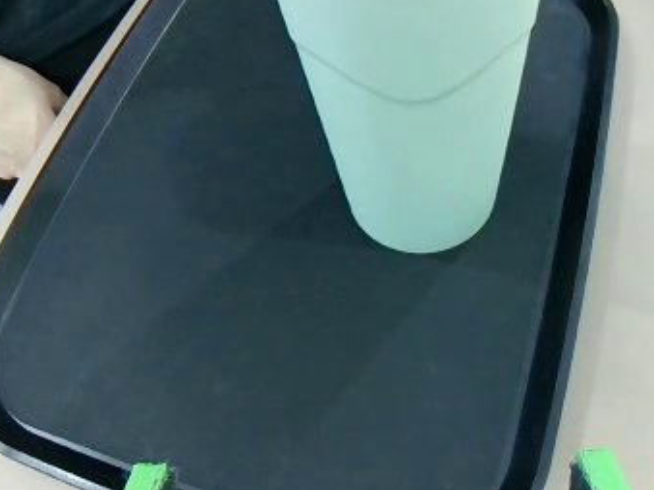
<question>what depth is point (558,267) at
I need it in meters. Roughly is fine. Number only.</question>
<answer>0.28</answer>
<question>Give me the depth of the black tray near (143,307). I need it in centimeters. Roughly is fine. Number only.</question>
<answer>30</answer>
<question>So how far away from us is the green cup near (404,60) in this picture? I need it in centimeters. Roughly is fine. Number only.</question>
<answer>19</answer>
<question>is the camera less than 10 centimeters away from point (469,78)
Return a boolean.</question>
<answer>False</answer>
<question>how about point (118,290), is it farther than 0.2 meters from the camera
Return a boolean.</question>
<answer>True</answer>
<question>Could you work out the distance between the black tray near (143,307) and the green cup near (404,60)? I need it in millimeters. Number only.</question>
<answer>173</answer>
